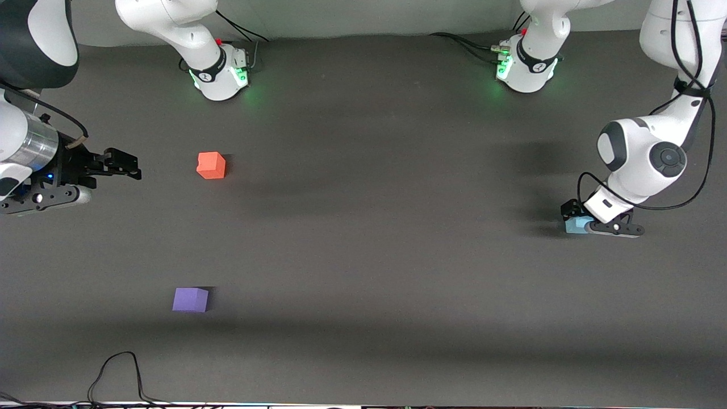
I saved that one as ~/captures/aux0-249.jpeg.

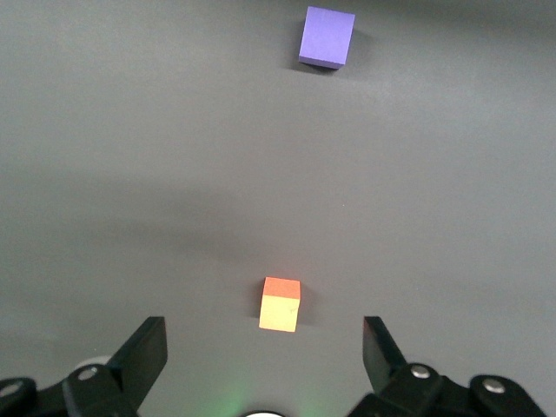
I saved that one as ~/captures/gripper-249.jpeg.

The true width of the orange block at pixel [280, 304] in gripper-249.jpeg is 2.5 inches.
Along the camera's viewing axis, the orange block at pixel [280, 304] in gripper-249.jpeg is 21.2 inches out.
